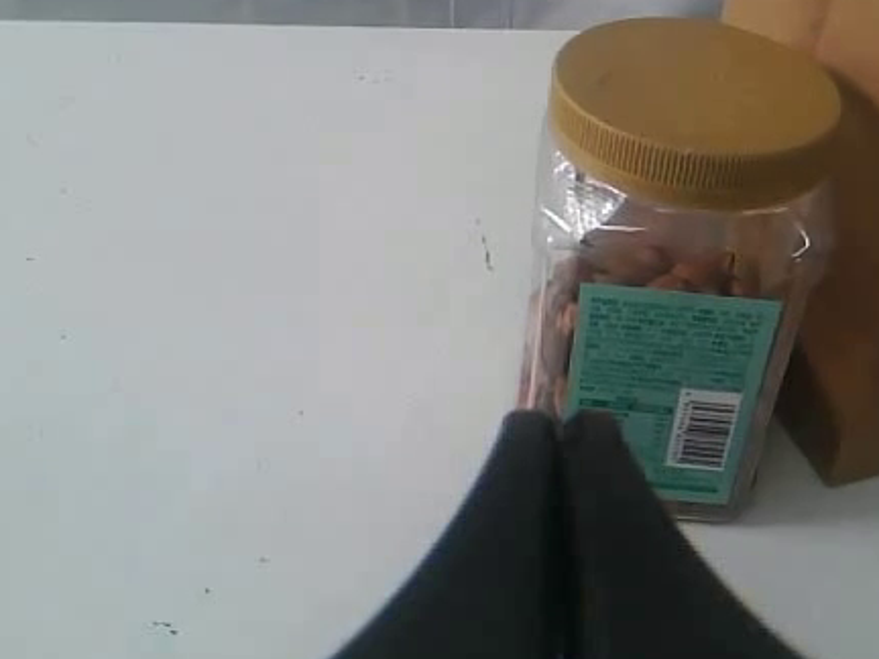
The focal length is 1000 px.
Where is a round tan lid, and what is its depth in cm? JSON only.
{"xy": [680, 110], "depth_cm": 26.9}
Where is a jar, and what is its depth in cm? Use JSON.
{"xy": [680, 220], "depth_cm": 27.3}
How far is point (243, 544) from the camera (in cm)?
33.9
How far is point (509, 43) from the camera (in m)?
0.71
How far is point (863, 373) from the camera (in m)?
0.34
